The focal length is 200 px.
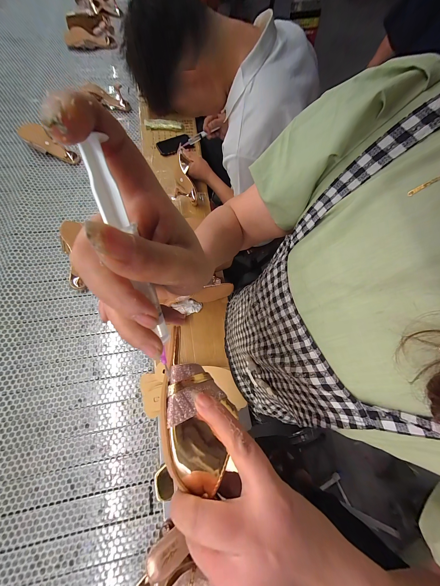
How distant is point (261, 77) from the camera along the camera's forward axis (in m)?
0.429

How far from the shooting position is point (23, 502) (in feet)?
1.538

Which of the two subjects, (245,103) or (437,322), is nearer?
(437,322)

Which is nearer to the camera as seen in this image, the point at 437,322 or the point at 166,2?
the point at 437,322

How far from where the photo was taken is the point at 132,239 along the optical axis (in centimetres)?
8.9

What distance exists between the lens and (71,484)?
49.0 centimetres

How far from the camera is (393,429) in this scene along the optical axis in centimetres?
16.1

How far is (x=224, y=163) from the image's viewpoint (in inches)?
21.05

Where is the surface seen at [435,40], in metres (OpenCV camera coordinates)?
(0.631, -0.742, 0.582)

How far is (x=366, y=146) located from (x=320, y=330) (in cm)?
17.2

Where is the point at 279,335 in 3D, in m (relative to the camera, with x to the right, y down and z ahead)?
(0.078, 0.055, 0.259)

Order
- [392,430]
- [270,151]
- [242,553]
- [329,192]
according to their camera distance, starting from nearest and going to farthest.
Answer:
[242,553]
[392,430]
[329,192]
[270,151]

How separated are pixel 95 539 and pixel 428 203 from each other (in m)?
0.837

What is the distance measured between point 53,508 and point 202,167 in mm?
1084

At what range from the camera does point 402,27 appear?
0.582 metres

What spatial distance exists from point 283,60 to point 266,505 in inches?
28.70

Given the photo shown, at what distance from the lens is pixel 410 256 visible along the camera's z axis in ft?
0.459

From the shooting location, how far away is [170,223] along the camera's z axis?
0.396 ft

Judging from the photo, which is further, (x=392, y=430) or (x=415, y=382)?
(x=392, y=430)

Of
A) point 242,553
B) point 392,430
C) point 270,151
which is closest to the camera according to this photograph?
point 242,553

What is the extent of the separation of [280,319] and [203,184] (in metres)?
0.726

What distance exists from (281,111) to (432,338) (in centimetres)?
54.8

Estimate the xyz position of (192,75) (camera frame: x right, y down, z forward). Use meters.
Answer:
(-0.059, -0.462, 0.421)
